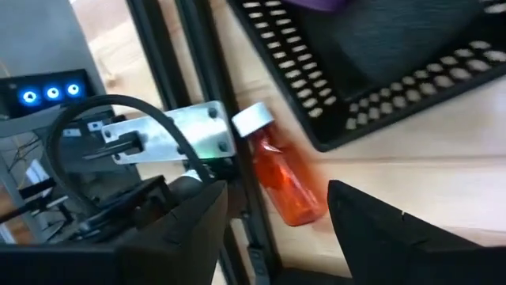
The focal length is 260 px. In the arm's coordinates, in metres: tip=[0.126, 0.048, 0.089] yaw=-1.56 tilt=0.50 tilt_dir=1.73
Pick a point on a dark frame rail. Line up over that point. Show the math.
Dark frame rail: pixel (207, 94)
Where the gripper would land: (314, 146)
Error right in the picture ≈ -0.105 m
Error up in the picture ≈ 0.013 m
Picture right, in the arm's axes = (cos(yaw), sin(yaw)) = (cos(-1.56), sin(-1.56)) = (0.011, -1.000)
Picture up, in the arm's axes = (-sin(yaw), cos(yaw)) = (1.000, 0.011)
Move = error right * picture right + error up * picture up = -0.105 * (0.011, -1.000) + 0.013 * (1.000, 0.011) = (0.012, 0.105) m
Goal = tip + move = (0.126, 0.048) + (0.012, 0.105) = (0.138, 0.153) m
Distance to move = sqrt(0.012^2 + 0.105^2) = 0.106 m
Lined up to begin with (within 0.02 m)? 0.106 >= 0.02, so no
